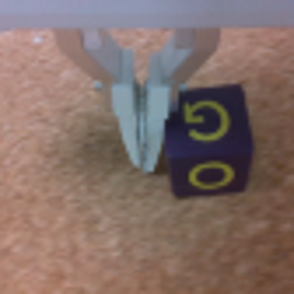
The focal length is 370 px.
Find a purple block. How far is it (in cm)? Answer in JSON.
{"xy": [208, 148], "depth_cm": 15.3}
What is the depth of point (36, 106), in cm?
22.9
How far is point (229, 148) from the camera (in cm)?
15.2
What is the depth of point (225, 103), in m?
0.160
